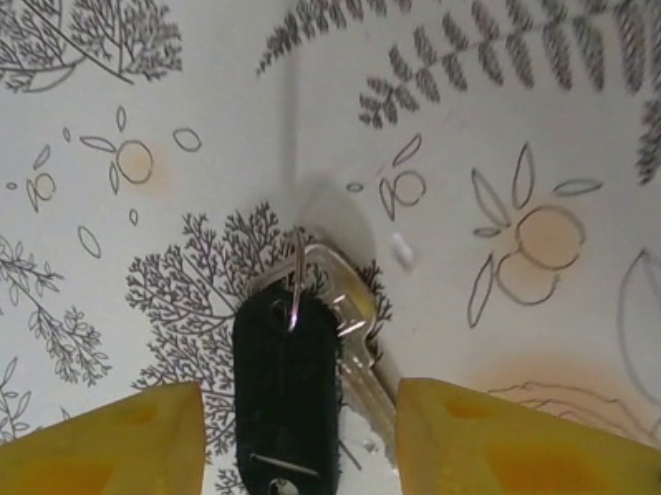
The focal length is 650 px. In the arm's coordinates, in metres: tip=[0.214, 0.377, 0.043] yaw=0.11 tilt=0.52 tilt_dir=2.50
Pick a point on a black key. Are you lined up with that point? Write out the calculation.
Black key: pixel (285, 386)
Where the gripper would land: (361, 343)
Gap right in the image ≈ -0.014 m
Gap up in the image ≈ -0.009 m
Image right, in the arm's axes = (cos(yaw), sin(yaw)) = (cos(0.11), sin(0.11)) = (0.994, 0.110)
Image up, in the arm's axes = (-sin(yaw), cos(yaw)) = (-0.110, 0.994)
Move = gap right × image right + gap up × image up = -0.014 × (0.994, 0.110) + (-0.009) × (-0.110, 0.994) = (-0.013, -0.010) m
Target = tip + move = (0.214, 0.377) + (-0.013, -0.010) = (0.201, 0.367) m
Length of the move = √((-0.013)² + (-0.010)²) = 0.016 m
Lined up (within 0.02 m)? 0.016 < 0.02, so yes
